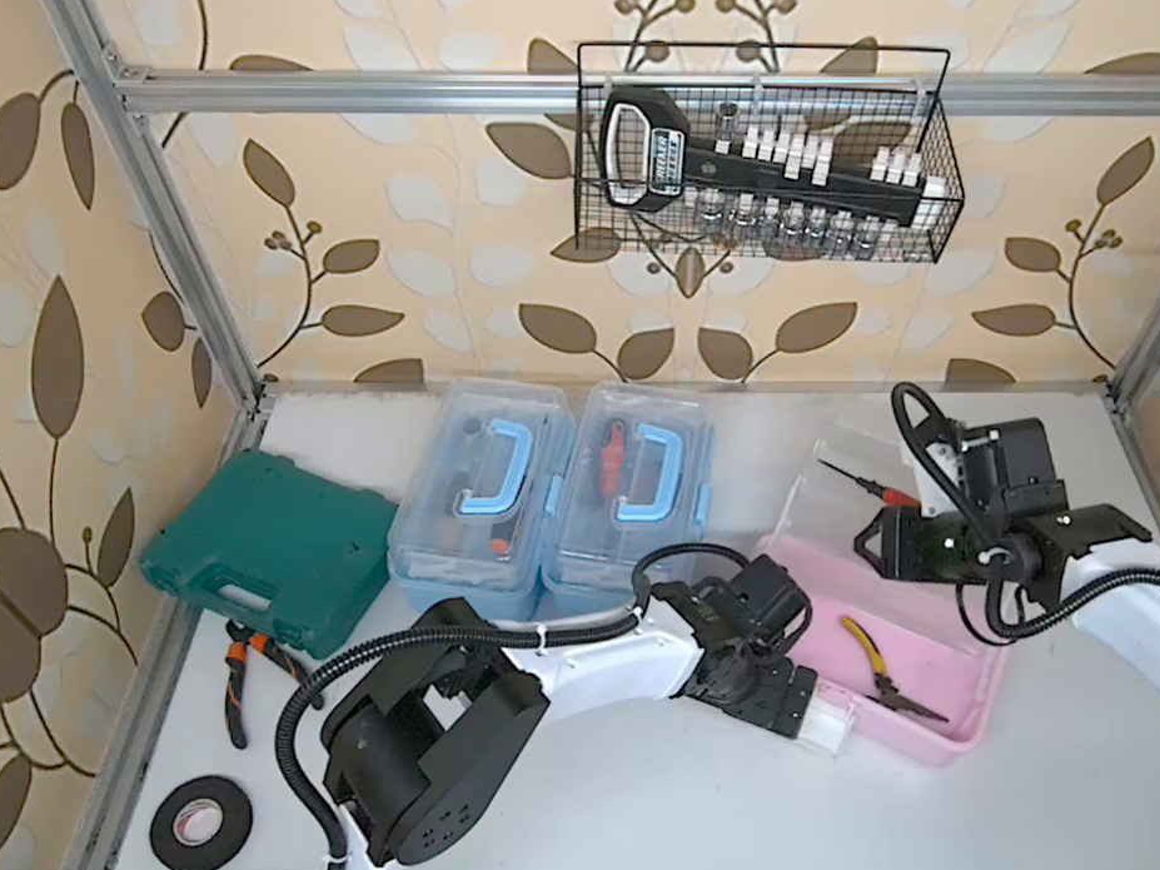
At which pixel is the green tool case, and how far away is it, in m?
(300, 553), 1.004 m
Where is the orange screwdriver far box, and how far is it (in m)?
(611, 457), 1.055 m
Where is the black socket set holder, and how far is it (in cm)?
(650, 163), 88.0 cm
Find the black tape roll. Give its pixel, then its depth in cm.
(232, 838), 85.0 cm
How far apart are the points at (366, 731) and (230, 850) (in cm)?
43.4
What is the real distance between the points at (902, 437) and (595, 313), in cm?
56.1
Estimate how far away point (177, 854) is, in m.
0.840
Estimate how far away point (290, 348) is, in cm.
122.0
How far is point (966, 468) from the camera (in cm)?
73.0
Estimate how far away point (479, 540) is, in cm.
97.1
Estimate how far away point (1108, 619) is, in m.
0.587
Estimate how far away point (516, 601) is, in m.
0.955
